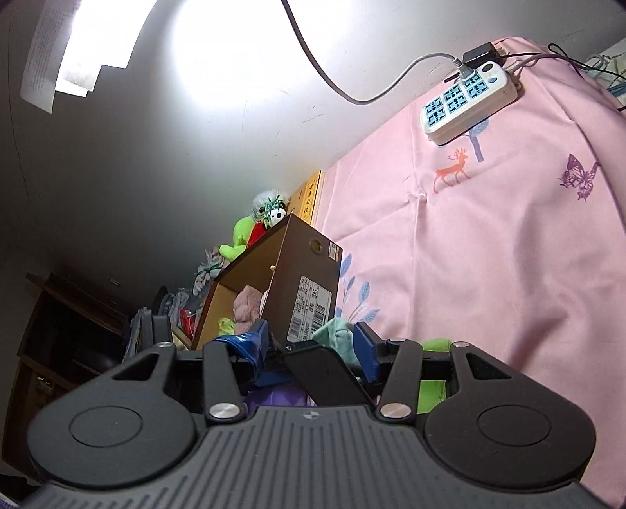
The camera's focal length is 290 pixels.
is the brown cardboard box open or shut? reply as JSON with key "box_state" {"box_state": "open"}
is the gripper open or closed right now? Open, at least partly
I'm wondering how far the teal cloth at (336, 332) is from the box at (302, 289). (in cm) 9.8 cm
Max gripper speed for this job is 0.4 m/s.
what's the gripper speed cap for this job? The gripper speed is capped at 0.4 m/s.
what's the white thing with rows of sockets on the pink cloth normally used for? It's used to plug several electrical devices into one power outlet.
